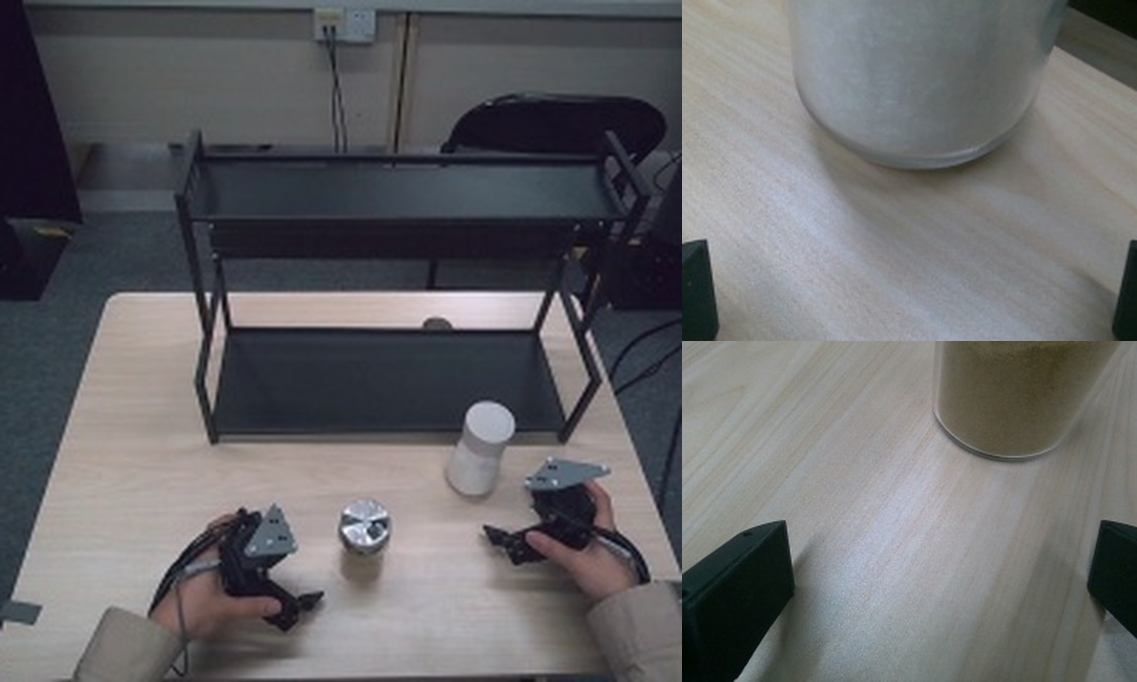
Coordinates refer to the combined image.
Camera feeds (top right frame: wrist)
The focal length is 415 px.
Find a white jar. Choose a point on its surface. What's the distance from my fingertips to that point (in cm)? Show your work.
Where the fingertips would meet: at (910, 252), depth ≈ 11.2 cm
White jar: at (922, 77), depth ≈ 11.2 cm
Forward = object depth - fingertip depth = 11.2 - 11.2 = 0.0 cm
Right of the fingertips ≈ 0.3 cm
Down from the fingertips ≈ -4.7 cm
Straight-line distance = √(forward² + right² + down²) = √(0.0² + 0.3² + (-4.7)²) = 4.7 cm
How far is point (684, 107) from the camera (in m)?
0.165
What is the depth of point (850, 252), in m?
0.137
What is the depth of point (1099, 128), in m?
0.162
